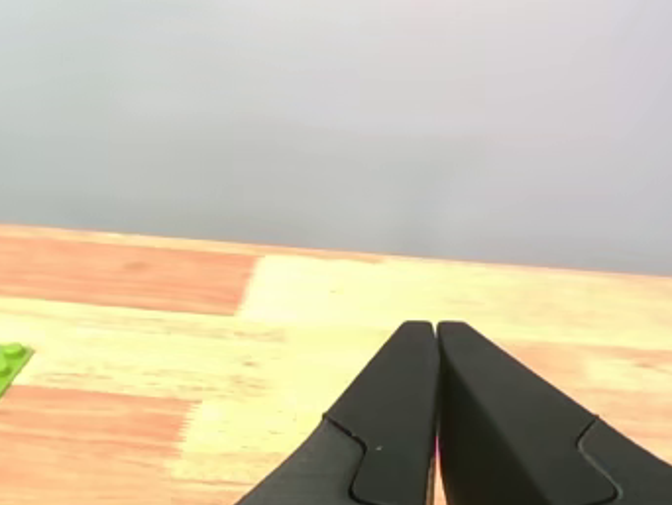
The picture puts pixel <393, 146> at a depth of one hundred two centimetres.
Pixel <280, 101> has a depth from the camera of one hundred one centimetres.
Pixel <504, 109> and pixel <158, 221> are fifty centimetres apart.
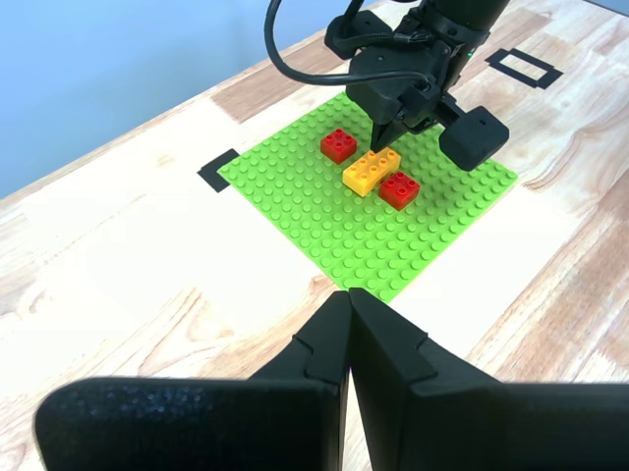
The picture puts the yellow brick at <372, 172> at a depth of forty-three centimetres.
The green baseplate at <324, 221> has a depth from the camera of forty-two centimetres.
The black tape rectangle at <521, 67> and the yellow brick at <372, 172> are thirty-four centimetres apart.
